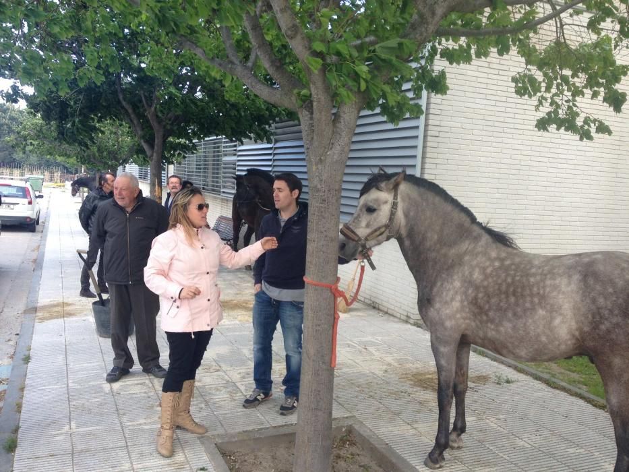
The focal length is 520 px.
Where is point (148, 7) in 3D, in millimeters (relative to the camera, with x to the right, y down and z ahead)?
(-1173, -1613, 3650)

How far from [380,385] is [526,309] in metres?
2.26

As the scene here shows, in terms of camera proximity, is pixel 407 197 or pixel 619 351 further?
pixel 407 197

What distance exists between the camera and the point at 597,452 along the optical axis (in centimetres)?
402

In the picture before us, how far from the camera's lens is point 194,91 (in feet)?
34.9

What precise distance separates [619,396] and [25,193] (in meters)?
19.3

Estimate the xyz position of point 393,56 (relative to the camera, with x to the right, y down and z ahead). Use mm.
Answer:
(440, -1002, 2879)

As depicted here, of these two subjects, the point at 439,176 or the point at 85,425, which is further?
the point at 439,176

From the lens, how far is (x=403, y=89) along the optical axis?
24.6 feet

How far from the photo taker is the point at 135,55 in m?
9.59

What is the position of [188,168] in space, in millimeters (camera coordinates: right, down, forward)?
(-5402, -2874, 22125)

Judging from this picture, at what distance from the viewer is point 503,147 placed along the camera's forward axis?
7547mm

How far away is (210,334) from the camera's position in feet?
13.0

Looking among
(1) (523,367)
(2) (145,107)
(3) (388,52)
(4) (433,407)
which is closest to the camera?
(3) (388,52)

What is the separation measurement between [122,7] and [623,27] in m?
4.08

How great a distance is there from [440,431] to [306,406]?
1.08 m

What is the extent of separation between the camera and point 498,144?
7516mm

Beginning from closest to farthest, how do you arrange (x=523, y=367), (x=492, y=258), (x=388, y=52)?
(x=388, y=52), (x=492, y=258), (x=523, y=367)

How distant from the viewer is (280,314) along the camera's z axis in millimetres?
4473

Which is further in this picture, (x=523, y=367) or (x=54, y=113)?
(x=54, y=113)

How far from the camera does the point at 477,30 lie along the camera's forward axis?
4.07m

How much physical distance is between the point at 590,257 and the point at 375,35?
6.83 feet

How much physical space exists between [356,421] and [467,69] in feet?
17.1
